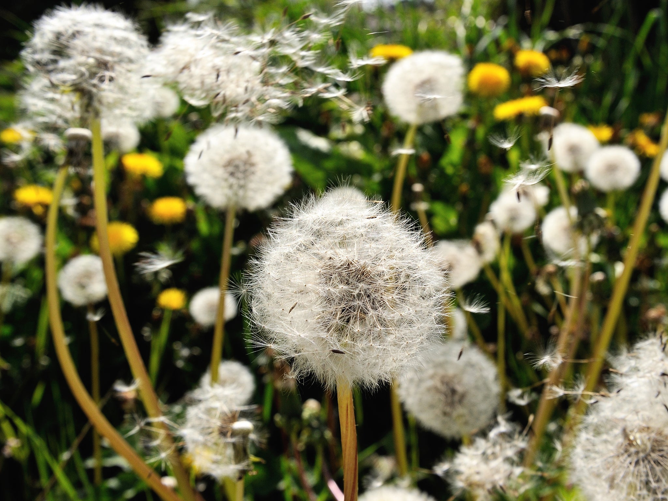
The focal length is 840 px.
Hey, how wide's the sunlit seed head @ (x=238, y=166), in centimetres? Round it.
About 4 centimetres
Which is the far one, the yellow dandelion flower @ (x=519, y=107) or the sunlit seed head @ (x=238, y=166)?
The yellow dandelion flower
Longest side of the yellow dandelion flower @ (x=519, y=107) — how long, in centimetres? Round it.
About 3 centimetres
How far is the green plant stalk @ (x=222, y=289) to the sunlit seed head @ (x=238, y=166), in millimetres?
About 55 millimetres
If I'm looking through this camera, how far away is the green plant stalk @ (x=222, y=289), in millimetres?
About 303 millimetres
